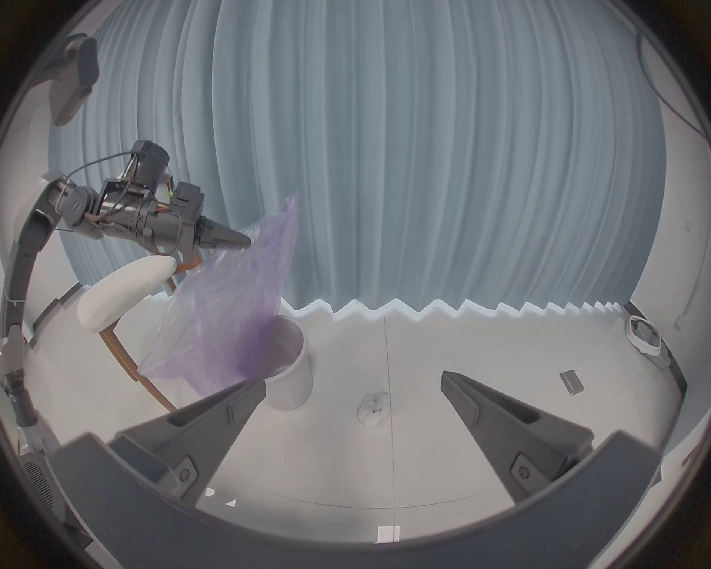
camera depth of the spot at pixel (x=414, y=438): 42.7 cm
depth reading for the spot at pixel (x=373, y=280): 77.3 cm
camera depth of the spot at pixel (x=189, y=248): 19.6 cm
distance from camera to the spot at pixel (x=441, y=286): 83.1 cm
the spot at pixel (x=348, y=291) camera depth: 85.7 cm
